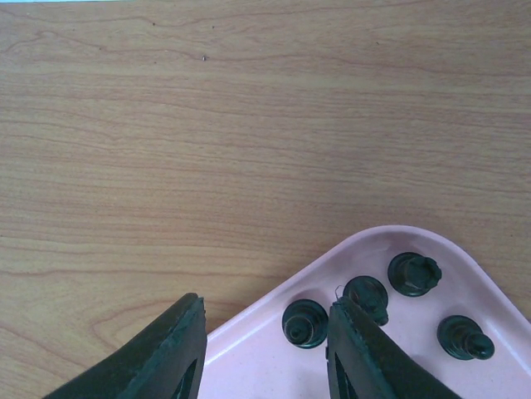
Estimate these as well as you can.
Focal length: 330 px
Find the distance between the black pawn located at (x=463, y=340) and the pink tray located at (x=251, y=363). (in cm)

8.2 centimeters.

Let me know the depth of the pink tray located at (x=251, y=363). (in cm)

13.8 centimeters.

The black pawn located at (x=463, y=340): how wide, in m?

0.020 meters.

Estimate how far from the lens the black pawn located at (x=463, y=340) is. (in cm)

11.2 centimeters.

